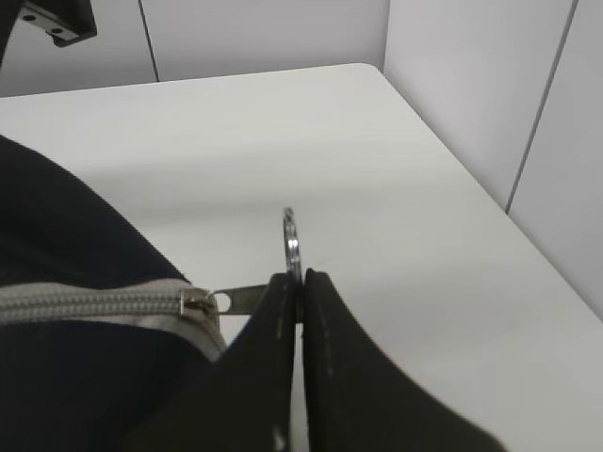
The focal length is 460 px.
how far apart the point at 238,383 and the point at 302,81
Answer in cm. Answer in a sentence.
The segment joining the point at 238,383 and the point at 302,81 has a length of 72.7 centimeters.
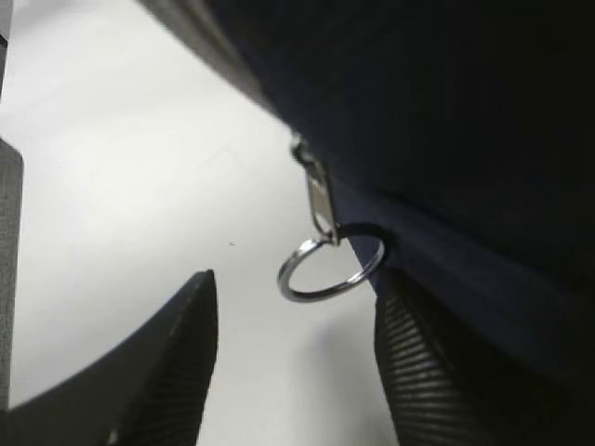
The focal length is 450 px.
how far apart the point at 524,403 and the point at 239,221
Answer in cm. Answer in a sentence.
The segment joining the point at 524,403 and the point at 239,221 has a length of 15.2 centimeters.
